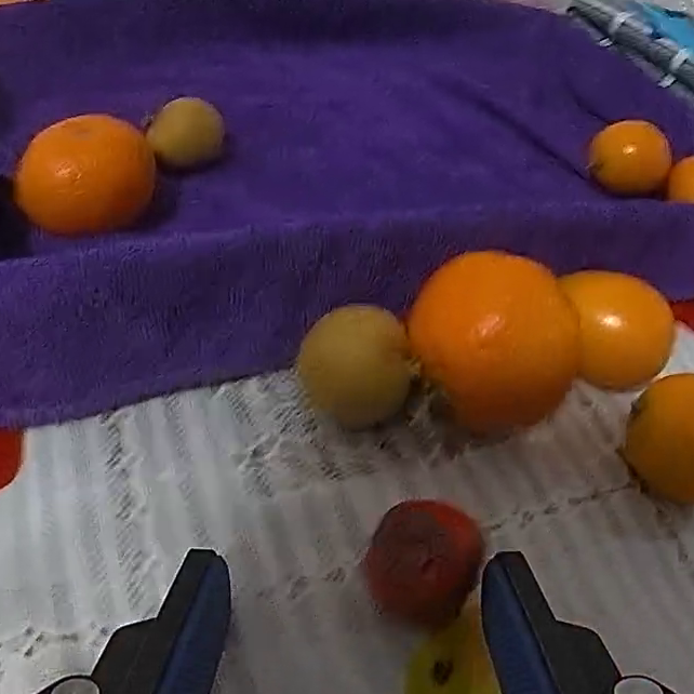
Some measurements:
Q1. Pushing the orange at (495,337) from its left side in the image, would it travel toward the edge or the middle of the photo?
A1. the edge

Q2. Which side should I shove the orange at (495,337) from, left or right, so it slides out of the frame across the closer side edge?
A2. left

Q3. Rejecting the object shown higher in the frame, which of the little red fruit at (423,557) or the orange at (495,337) would be chosen?
A3. the little red fruit

